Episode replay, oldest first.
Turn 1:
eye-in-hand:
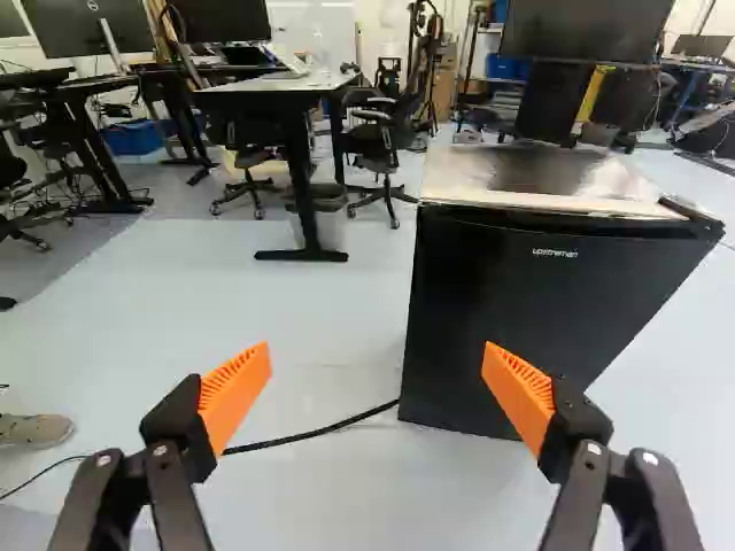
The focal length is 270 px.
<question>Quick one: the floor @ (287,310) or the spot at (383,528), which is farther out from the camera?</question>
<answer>The floor @ (287,310).</answer>
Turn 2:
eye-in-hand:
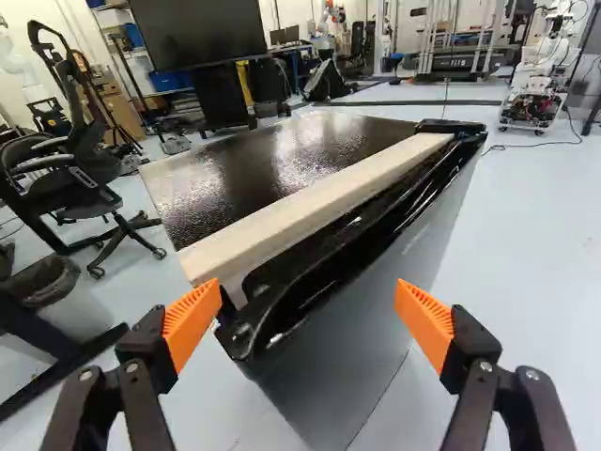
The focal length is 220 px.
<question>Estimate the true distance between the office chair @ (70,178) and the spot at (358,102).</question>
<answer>Roughly 4.41 metres.</answer>
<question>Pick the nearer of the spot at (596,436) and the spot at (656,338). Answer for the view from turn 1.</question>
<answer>The spot at (596,436).</answer>
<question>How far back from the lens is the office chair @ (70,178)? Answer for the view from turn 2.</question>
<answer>Roughly 1.07 metres.</answer>
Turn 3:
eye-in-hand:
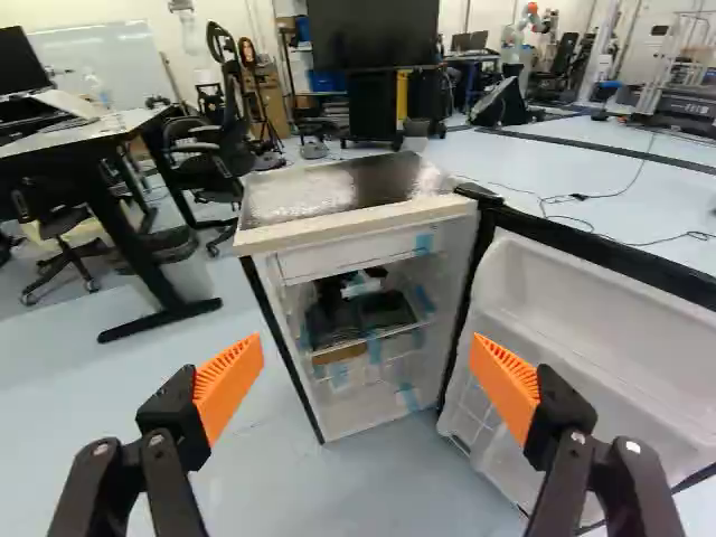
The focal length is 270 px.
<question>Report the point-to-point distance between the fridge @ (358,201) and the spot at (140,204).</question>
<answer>Roughly 2.81 metres.</answer>
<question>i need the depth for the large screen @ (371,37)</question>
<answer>Roughly 3.20 metres.</answer>
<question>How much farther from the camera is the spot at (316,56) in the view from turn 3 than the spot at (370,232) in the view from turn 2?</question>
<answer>3.23 metres.</answer>
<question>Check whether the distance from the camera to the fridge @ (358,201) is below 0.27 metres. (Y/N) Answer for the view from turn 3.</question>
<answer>N.</answer>
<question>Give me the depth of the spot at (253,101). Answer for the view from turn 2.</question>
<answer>Roughly 4.10 metres.</answer>
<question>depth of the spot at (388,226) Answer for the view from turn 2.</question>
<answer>Roughly 0.25 metres.</answer>
